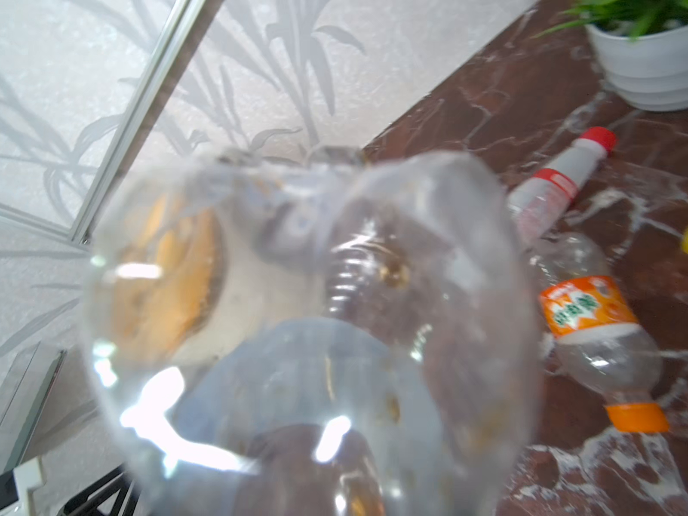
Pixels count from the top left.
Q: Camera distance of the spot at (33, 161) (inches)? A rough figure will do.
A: About 22 in
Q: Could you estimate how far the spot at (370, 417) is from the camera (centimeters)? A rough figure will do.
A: About 15 cm
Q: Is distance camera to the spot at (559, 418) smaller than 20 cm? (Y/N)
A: N
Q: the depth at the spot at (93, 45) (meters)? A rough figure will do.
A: About 0.43 m
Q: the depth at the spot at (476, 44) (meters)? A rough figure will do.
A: About 0.54 m
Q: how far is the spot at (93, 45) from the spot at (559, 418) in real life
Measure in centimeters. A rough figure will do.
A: About 79 cm
